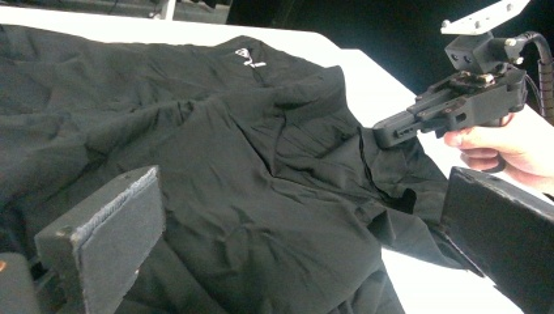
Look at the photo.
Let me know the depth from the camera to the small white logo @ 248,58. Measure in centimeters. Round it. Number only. 34
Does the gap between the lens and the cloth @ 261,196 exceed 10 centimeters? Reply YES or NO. YES
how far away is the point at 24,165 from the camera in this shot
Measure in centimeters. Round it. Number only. 14
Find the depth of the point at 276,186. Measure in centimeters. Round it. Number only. 21
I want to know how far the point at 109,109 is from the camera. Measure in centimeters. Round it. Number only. 20
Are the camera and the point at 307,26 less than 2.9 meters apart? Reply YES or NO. YES
